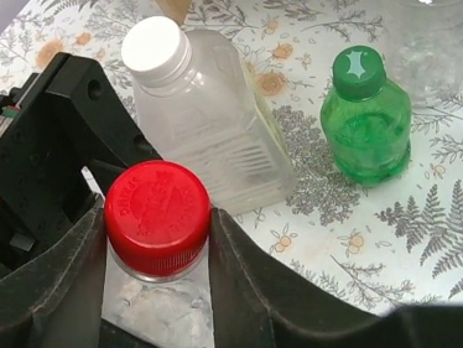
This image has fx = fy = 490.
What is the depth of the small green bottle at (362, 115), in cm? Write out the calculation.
Actual size ≈ 6.2 cm
Edges: (320, 115), (411, 115)
Apparent size = 411 − 320 = 91 px
Distance from the camera = focal length × actual size / apparent size = 490 × 6.2 / 91 = 33.4 cm
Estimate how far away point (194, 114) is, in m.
0.309
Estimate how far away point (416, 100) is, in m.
0.425
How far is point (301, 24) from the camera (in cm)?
51.6
